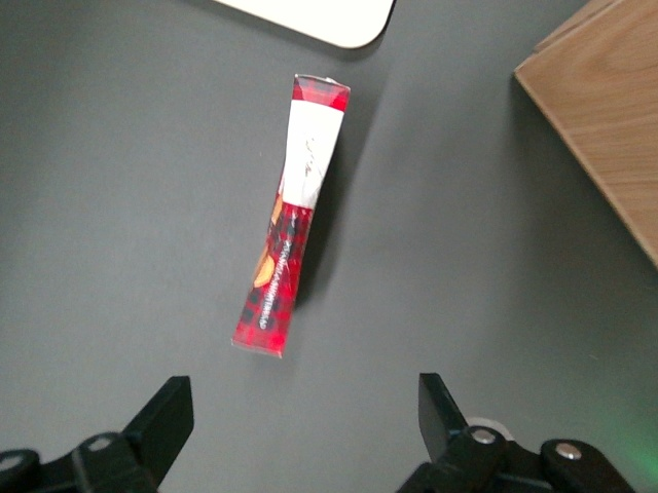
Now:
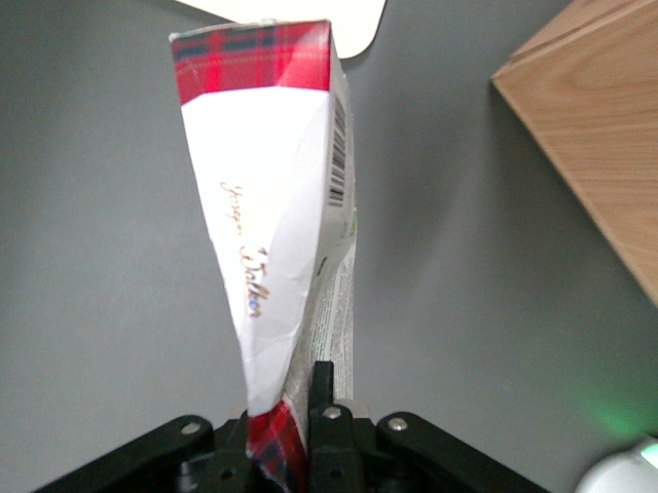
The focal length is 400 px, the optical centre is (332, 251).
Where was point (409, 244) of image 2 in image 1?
[419, 250]
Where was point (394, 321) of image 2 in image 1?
[400, 334]
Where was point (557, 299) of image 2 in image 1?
[585, 318]
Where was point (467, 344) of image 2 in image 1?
[481, 364]
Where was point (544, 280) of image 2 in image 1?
[570, 296]
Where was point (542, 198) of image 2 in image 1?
[568, 205]
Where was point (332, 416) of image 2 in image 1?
on the gripper
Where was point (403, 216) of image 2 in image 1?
[413, 218]
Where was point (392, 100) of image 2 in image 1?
[403, 93]
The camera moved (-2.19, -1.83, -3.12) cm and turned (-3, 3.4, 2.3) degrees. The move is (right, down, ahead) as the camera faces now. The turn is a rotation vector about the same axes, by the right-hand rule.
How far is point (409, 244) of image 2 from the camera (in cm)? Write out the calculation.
In image 1: (419, 250)
Lens distortion: small
Corrected for the turn = (419, 250) rotated by (3, -3.4, -2.3) degrees = (394, 226)
Shift in y = 226 − 244 = -18 px
Pixels from centre = 226 − 251 = -25 px
Depth = (focal length × move down − pixels from centre × move ahead) / shift = (400 × (-1.83) − (-25) × (-3.12)) / (-18) = (-732 − 78) / (-18) = -810 / (-18) = 45.0 cm
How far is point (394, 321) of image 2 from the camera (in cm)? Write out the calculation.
In image 1: (400, 334)
Lens distortion: small
Corrected for the turn = (400, 334) rotated by (3, -3.4, -2.3) degrees = (378, 310)
Shift in x = 378 − 394 = -16 px
Pixels from centre = 378 − 332 = 46 px
Depth = (focal length × move right − pixels from centre × move ahead) / shift = (400 × (-2.19) − 46 × (-3.12)) / (-16) = (-876 − (-143.52)) / (-16) = -732.48 / (-16) = 45.8 cm
